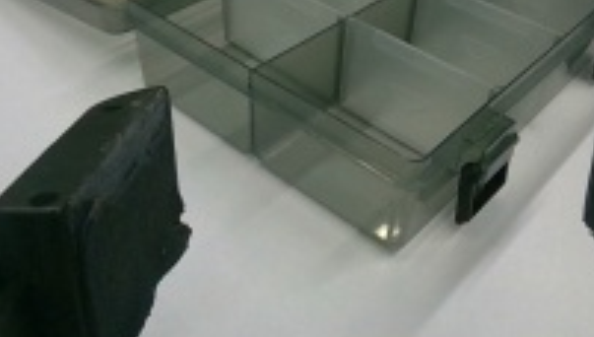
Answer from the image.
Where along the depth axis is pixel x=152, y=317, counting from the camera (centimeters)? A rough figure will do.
19 cm, roughly.
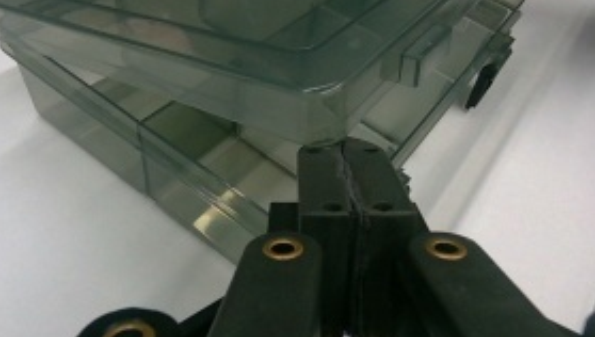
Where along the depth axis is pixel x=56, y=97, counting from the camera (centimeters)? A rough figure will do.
16 cm, roughly.
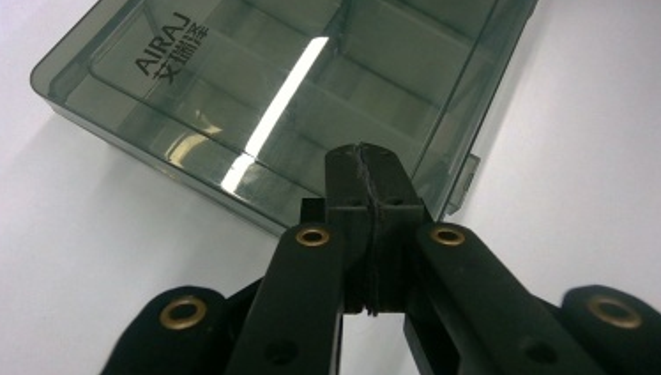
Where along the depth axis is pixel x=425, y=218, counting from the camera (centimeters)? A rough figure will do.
9 cm, roughly.
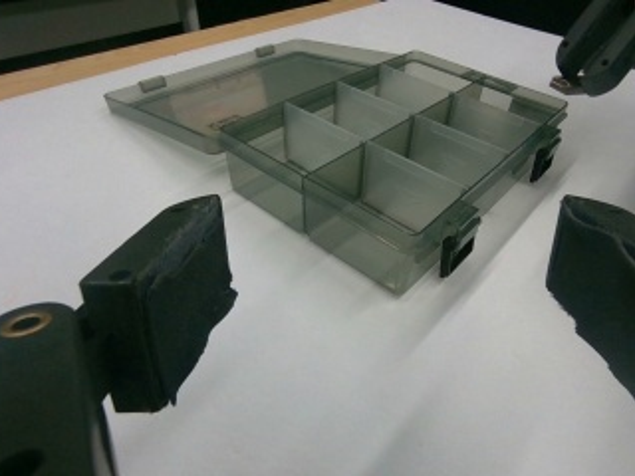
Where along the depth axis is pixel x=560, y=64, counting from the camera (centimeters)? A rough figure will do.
21 cm, roughly.
